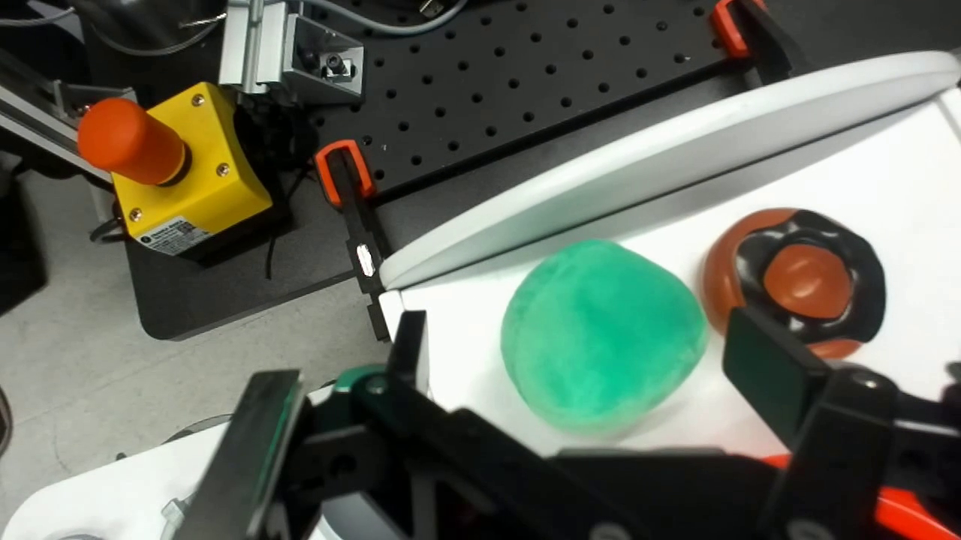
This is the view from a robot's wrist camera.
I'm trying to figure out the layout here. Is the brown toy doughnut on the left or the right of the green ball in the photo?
right
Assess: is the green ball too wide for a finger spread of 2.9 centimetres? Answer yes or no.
Yes
